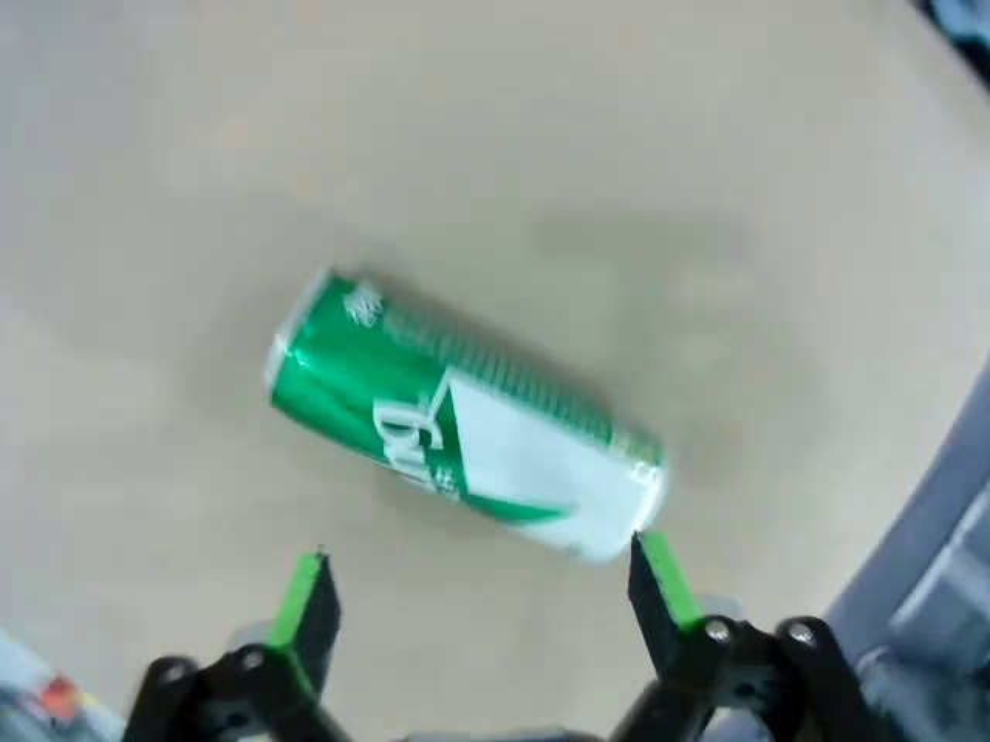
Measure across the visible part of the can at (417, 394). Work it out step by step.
Real size ≈ 13.4 cm
Opposite edges: (285, 324), (651, 519)
Size in the image = sqrt((651 - 285)^2 + (519 - 324)^2) = 415 px
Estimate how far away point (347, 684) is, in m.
0.26
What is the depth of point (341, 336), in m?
0.16
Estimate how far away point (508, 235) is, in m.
0.20
